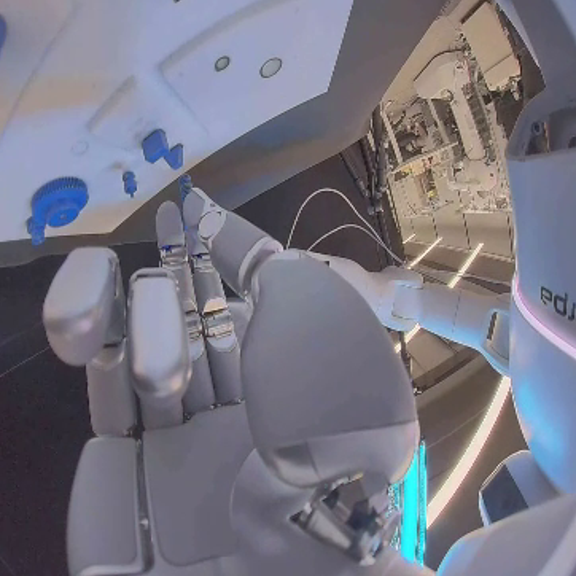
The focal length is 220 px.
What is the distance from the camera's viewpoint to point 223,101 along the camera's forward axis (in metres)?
0.165

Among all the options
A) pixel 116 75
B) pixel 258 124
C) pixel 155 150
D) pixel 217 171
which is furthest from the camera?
pixel 217 171

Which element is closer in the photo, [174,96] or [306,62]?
[174,96]

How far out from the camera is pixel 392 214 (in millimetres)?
1511

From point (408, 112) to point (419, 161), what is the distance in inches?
32.17

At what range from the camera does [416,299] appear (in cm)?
42.5

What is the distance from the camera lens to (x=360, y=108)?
1.178 ft

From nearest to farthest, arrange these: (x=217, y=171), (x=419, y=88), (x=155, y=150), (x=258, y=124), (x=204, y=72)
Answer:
(x=204, y=72) → (x=155, y=150) → (x=258, y=124) → (x=217, y=171) → (x=419, y=88)

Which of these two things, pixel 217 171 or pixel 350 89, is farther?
pixel 217 171

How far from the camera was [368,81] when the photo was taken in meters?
0.262

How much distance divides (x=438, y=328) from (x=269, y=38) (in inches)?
19.30

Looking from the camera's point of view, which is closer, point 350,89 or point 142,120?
point 142,120

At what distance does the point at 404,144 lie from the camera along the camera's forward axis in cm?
325.5

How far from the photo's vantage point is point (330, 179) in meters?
0.688

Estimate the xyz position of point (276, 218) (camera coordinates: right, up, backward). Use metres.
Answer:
(-0.037, 0.183, -0.695)

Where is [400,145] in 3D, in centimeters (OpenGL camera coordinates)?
(206.1, 196.4, -324.8)

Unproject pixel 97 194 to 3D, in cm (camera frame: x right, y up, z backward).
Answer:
(-21.1, 8.4, -16.9)

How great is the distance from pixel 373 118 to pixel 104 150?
68.8cm

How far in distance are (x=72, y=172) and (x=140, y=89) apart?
0.095 metres

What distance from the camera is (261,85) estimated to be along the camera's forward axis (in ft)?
0.562

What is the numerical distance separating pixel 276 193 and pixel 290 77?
0.507 m

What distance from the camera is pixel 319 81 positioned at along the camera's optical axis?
21.6cm

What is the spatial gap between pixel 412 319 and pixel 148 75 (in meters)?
0.522
